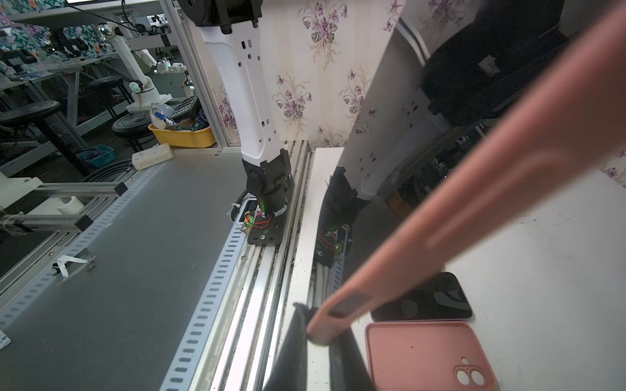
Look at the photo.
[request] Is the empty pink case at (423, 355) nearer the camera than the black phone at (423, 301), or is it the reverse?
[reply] Between the black phone at (423, 301) and the empty pink case at (423, 355), the nearer to the camera turns out to be the empty pink case.
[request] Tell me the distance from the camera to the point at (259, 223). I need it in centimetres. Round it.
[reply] The camera sees the point at (259, 223) at a depth of 48 cm.
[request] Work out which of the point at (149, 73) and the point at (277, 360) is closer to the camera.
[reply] In the comparison between the point at (149, 73) and the point at (277, 360), the closer to the camera is the point at (277, 360).
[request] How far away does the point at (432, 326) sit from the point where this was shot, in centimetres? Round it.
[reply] The distance between the camera and the point at (432, 326) comes out to 32 cm.
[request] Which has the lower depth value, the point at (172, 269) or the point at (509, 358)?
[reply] Out of the point at (172, 269) and the point at (509, 358), closest to the camera is the point at (509, 358).
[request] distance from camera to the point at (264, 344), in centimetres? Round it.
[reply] Measured from the camera, the point at (264, 344) is 33 cm away.
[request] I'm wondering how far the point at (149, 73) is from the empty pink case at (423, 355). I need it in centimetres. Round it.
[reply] The distance separating the empty pink case at (423, 355) and the point at (149, 73) is roughly 142 cm.
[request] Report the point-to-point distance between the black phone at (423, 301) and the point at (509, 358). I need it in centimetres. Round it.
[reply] The Euclidean distance from the black phone at (423, 301) to the point at (509, 358) measures 11 cm.
